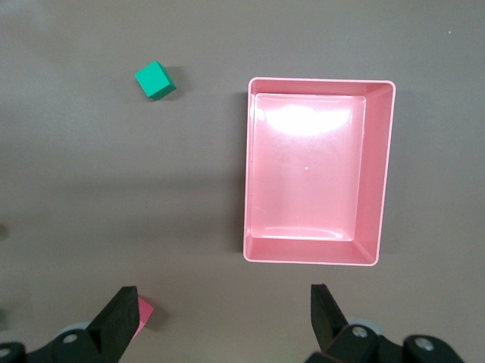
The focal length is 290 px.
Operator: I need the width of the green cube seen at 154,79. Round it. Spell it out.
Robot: Five centimetres
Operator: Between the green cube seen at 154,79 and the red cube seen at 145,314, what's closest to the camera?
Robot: The green cube
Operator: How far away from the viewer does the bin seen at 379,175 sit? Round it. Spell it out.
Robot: Fifty-three centimetres
